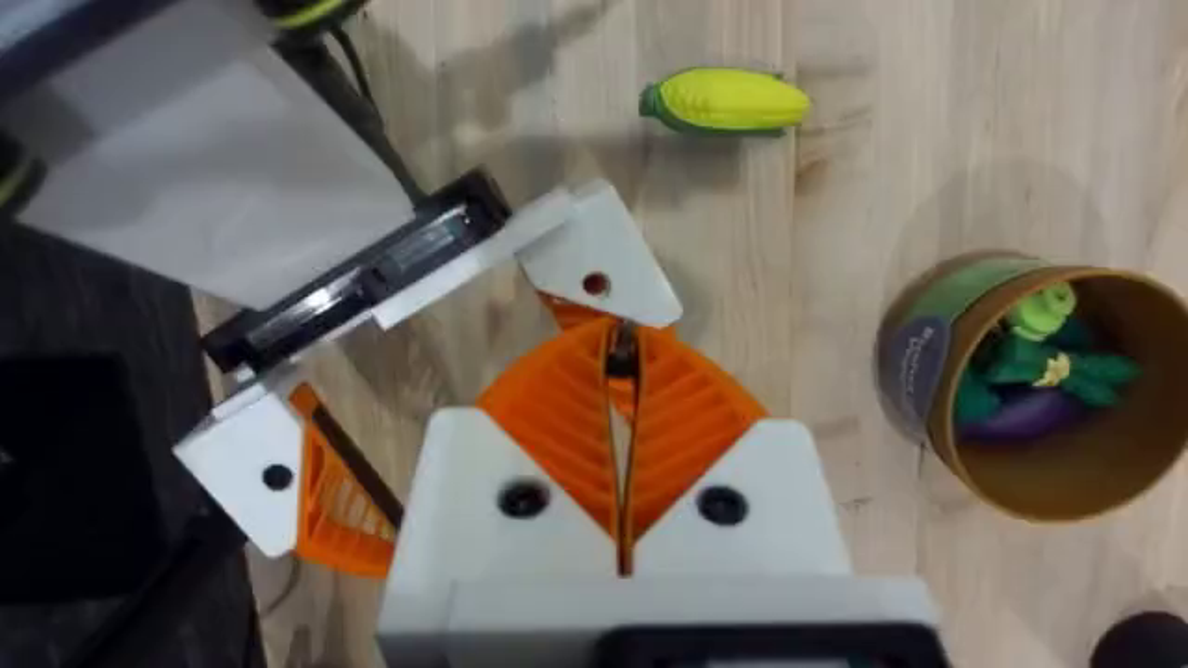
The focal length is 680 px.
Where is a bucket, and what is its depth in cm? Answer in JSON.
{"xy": [1062, 475], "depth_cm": 38.7}
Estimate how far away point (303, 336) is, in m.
0.22
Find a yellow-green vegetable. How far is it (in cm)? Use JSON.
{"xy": [711, 101], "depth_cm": 36.1}
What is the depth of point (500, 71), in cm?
37.5
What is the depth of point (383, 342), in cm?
40.8
